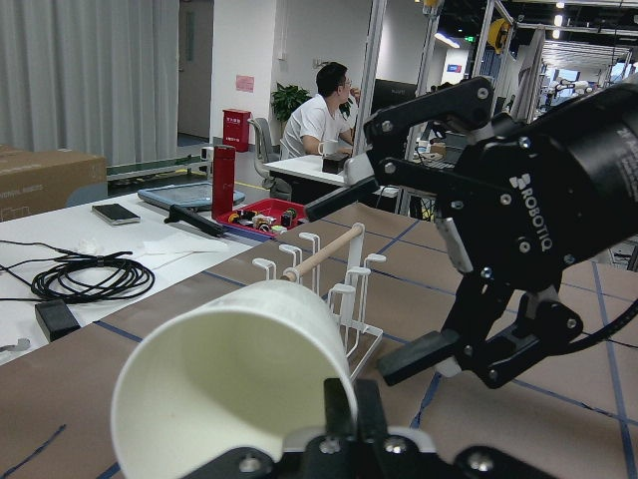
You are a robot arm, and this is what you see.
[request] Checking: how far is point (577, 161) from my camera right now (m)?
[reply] about 0.202 m
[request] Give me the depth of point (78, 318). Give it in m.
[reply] about 0.829 m
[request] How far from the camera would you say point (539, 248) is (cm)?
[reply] about 21.9 cm
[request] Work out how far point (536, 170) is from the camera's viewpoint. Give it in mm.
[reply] about 211 mm
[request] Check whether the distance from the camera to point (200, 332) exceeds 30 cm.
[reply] no
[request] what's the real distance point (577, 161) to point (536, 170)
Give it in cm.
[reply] about 1.7 cm
